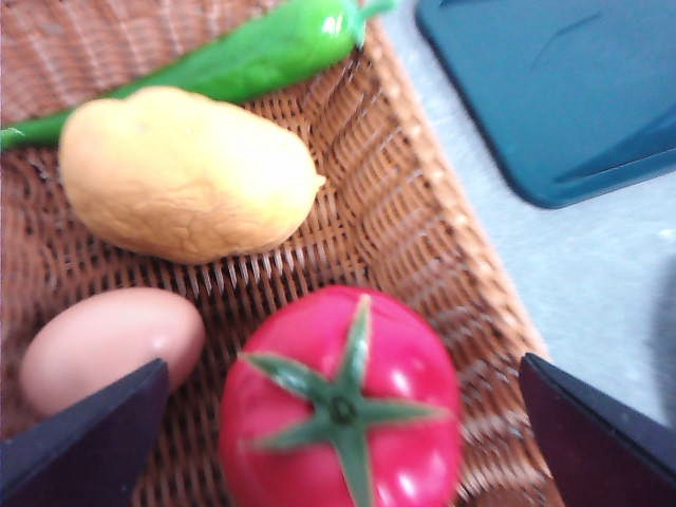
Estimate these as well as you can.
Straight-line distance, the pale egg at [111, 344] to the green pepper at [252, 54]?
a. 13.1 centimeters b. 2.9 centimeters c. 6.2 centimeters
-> a.
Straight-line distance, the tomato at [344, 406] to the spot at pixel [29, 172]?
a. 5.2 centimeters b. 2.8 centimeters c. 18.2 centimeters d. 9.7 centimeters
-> c.
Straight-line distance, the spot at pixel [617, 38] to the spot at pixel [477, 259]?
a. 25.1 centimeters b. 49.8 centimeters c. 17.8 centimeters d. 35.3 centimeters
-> a.
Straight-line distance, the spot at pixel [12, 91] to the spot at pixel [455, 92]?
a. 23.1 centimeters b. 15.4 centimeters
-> a.
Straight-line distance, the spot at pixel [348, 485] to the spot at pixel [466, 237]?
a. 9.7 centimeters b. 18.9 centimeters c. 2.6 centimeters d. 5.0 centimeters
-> a.
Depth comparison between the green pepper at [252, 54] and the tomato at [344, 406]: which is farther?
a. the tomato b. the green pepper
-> b.
